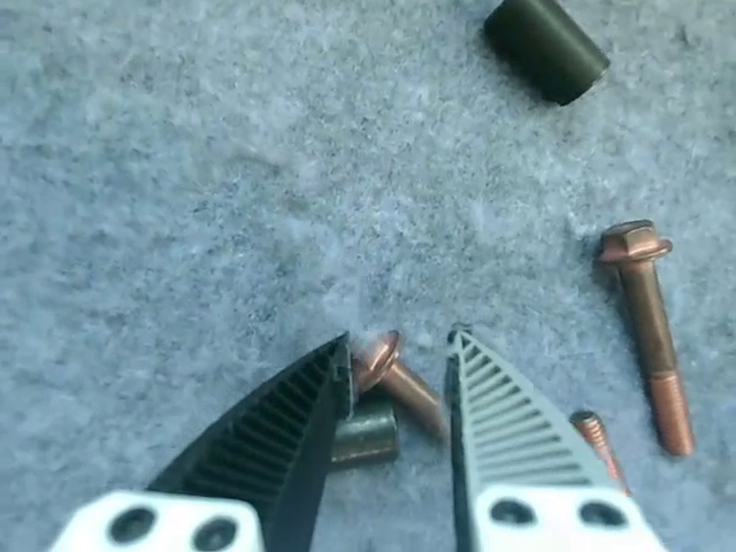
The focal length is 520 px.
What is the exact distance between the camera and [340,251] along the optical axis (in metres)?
0.145

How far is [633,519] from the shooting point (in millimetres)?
67

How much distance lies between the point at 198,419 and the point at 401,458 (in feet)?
0.188

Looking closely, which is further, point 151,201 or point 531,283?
point 531,283

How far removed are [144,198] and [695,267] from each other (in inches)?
6.63

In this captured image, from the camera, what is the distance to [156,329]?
0.135 m

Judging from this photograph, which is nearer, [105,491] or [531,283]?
[105,491]

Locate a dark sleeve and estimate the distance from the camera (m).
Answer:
(366,435), 0.132 m

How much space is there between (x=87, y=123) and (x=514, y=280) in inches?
4.90

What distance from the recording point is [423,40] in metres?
0.152

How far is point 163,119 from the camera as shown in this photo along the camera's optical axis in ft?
0.448

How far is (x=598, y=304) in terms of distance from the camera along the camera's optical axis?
16.1 cm

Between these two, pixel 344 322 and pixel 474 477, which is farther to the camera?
pixel 344 322

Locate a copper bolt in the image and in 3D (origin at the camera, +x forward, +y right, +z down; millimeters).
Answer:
(391, 374), at (136, 6, 26)

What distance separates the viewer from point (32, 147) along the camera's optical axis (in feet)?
0.427

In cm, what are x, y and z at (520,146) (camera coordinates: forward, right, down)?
(15.7, 4.6, -3.9)

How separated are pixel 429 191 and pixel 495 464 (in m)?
0.090

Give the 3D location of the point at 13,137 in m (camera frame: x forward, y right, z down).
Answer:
(0.129, -0.089, -0.035)

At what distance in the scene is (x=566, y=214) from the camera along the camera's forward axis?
0.160m
